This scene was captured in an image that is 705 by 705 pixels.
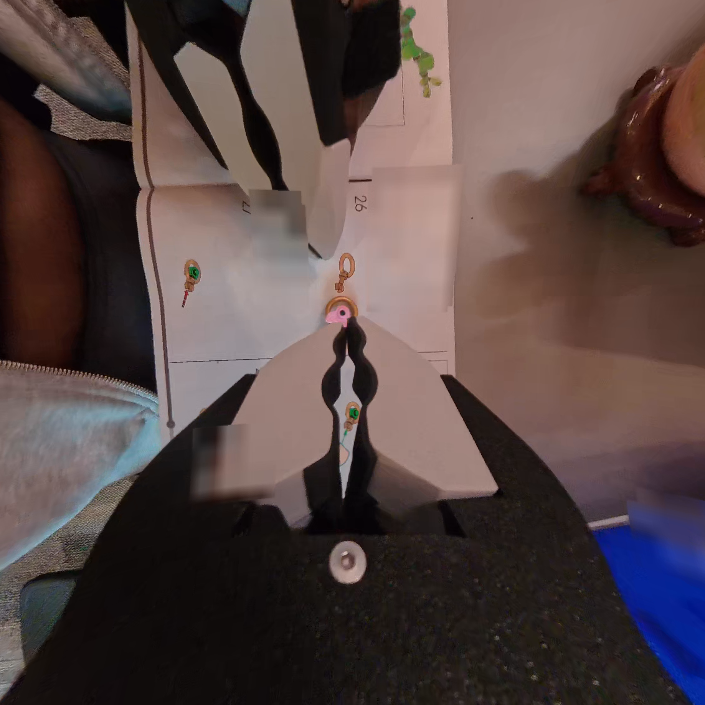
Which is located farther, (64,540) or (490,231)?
(64,540)

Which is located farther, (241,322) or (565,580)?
(241,322)

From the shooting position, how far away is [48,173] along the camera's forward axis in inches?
7.44

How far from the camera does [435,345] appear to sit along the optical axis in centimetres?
18.3

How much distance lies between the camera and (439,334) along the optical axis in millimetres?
183

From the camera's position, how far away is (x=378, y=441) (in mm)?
74

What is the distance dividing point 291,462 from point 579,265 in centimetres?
19.8

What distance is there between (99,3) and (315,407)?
36.5 cm

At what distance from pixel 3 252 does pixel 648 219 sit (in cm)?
35.1

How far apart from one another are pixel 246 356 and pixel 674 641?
0.22m

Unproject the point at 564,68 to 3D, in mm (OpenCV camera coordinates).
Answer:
(119, -160, 172)

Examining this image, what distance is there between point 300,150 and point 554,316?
0.16 m

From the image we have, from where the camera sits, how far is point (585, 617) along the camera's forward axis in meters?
0.05

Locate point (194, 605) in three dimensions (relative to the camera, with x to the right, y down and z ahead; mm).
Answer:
(-23, 36, 45)

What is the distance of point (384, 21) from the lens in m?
0.11

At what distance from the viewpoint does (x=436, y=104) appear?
17.3cm

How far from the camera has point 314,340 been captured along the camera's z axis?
11.0cm

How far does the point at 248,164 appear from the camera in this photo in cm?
13.2

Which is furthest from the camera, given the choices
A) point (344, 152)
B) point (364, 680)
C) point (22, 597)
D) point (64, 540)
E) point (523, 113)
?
point (64, 540)

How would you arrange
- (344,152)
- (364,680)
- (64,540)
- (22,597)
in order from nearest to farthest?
(364,680) → (344,152) → (22,597) → (64,540)

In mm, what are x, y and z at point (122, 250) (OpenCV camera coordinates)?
(-166, -74, 219)

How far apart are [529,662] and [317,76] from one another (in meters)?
0.14

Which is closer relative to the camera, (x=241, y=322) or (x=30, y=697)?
(x=30, y=697)
